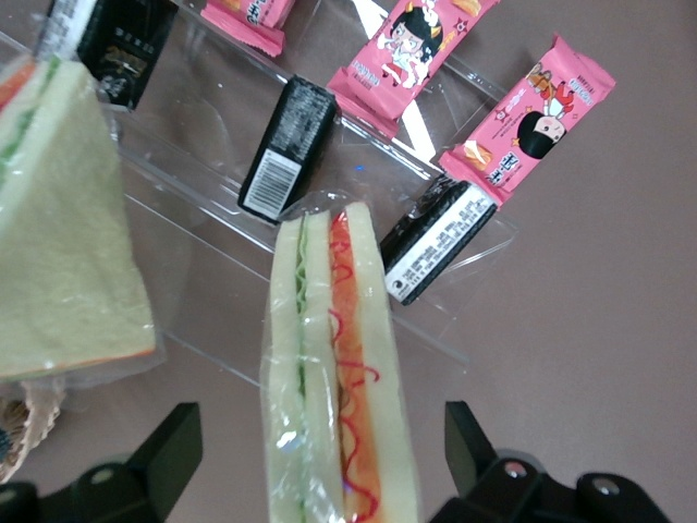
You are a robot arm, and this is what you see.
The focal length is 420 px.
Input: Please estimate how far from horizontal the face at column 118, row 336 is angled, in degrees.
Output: 80
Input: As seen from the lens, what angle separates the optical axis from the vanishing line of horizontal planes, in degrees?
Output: 77
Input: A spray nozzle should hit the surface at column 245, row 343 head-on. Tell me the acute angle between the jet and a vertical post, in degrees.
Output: 0
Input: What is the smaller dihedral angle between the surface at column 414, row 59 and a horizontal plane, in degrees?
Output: 2
